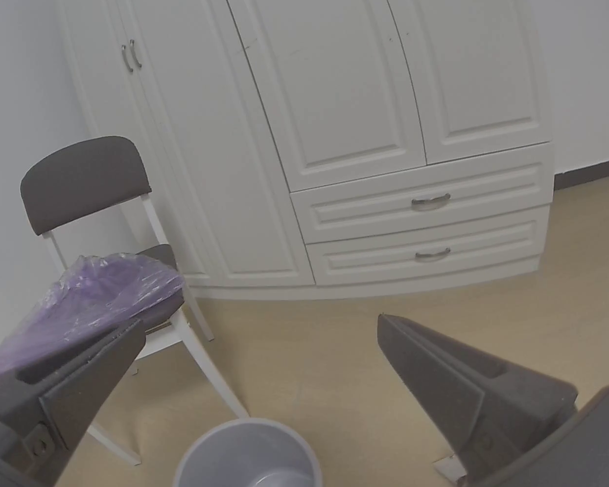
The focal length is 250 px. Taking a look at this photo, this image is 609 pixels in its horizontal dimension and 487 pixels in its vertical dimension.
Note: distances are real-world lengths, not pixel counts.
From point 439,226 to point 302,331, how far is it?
0.546 m

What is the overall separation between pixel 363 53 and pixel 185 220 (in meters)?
0.818

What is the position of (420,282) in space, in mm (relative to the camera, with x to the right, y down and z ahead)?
(397, 138, 860)

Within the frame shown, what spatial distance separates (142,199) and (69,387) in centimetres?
74.6

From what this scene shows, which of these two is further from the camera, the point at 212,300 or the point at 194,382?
the point at 212,300

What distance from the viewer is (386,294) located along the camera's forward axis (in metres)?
0.920

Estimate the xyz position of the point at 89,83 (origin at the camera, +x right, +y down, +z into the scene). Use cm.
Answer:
(-84.9, -61.3, 64.9)

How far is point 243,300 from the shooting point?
1087 mm

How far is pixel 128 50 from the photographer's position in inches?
22.14

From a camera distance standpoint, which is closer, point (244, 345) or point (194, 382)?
point (194, 382)

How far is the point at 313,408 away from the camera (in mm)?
623

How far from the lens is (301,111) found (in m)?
0.625

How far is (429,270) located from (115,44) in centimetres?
134.4

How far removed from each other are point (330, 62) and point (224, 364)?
95.6cm

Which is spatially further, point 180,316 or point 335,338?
point 335,338

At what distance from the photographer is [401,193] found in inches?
27.36

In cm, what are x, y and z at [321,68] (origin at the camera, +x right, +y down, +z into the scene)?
(5.9, -43.8, 55.7)

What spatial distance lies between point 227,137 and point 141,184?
29.7cm

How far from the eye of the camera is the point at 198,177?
2.600ft

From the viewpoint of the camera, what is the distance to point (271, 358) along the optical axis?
79.7 cm

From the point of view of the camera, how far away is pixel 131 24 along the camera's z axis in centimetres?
51.5
